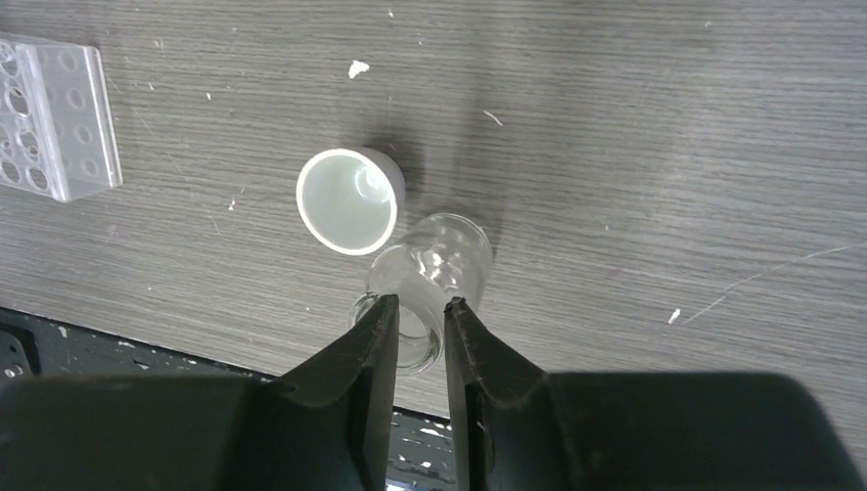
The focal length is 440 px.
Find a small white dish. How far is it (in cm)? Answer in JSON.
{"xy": [351, 189], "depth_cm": 19.8}
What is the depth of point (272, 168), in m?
0.229
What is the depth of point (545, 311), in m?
0.222
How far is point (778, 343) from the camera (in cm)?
19.8
